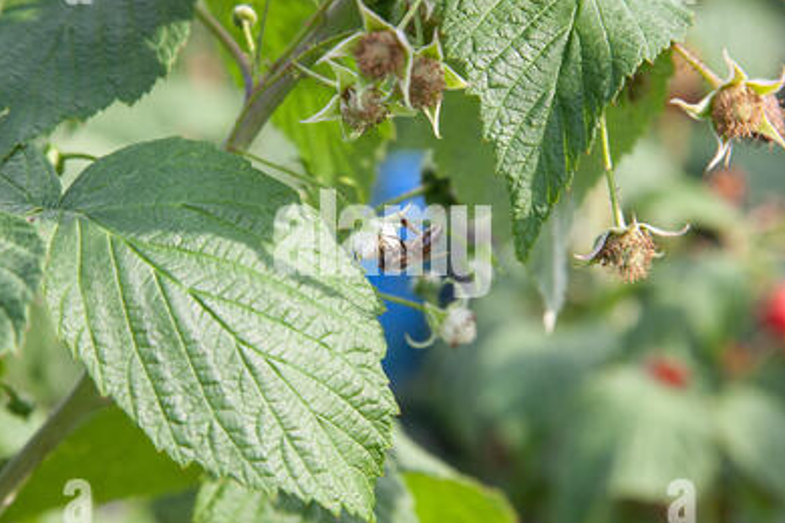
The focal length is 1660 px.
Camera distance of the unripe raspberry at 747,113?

24.1cm

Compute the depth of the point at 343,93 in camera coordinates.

23.3cm

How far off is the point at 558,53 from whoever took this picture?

23.1cm

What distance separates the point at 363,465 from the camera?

22.9cm

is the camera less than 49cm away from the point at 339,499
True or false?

True

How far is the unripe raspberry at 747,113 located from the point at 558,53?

3.1cm

